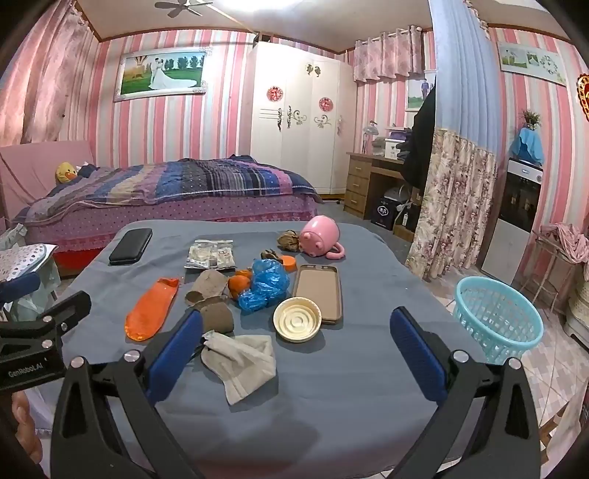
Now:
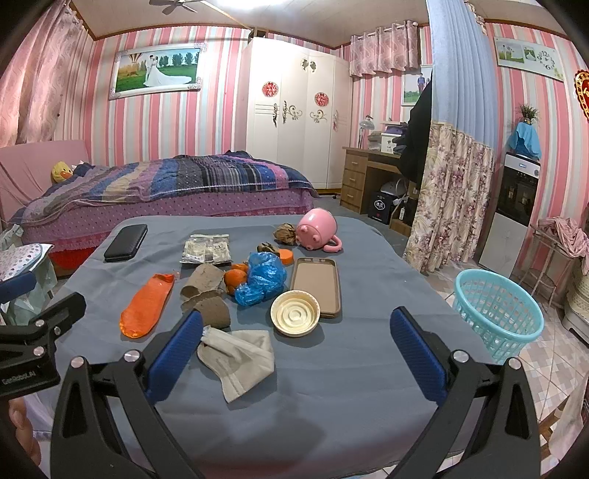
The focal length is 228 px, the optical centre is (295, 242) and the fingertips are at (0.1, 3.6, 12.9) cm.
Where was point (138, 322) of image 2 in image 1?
[143, 325]
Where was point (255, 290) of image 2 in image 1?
[259, 296]
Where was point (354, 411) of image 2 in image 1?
[353, 414]
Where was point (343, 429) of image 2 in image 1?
[342, 432]
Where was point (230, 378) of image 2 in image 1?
[233, 381]
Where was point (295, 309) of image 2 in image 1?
[298, 315]
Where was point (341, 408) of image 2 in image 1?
[339, 412]
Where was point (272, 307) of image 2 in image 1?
[275, 313]
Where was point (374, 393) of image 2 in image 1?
[373, 398]
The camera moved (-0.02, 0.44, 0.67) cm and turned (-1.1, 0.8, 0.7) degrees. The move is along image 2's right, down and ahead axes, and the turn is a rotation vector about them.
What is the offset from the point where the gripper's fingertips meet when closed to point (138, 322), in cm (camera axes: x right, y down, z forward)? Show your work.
Match in image 1: (143, 325)
Lens distortion: too large to triangulate
Estimated depth ~ 24.1 cm
Right of the camera ~ -21.4 cm
Down from the camera ~ 10.9 cm
Offset = (right, down, depth) - fingertips = (-21.4, 10.9, 24.1) - (0.1, 3.6, 12.9) = (-21.5, 7.3, 11.2) cm
Between the fingers? no
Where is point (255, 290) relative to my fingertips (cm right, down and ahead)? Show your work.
Match in image 1: (259, 296)
Lens distortion: small
Without the rotation = (259, 296) rotated by (1.1, -0.8, -0.7) degrees = (257, 292)
Disparity in x = 257 - 255 = 2 px, too small to triangulate
Estimated depth ~ 30.1 cm
Right of the camera ~ -5.4 cm
Down from the camera ~ 6.5 cm
Offset = (right, down, depth) - fingertips = (-5.4, 6.5, 30.1) - (0.1, 3.6, 12.9) = (-5.5, 2.9, 17.2) cm
Between the fingers? no
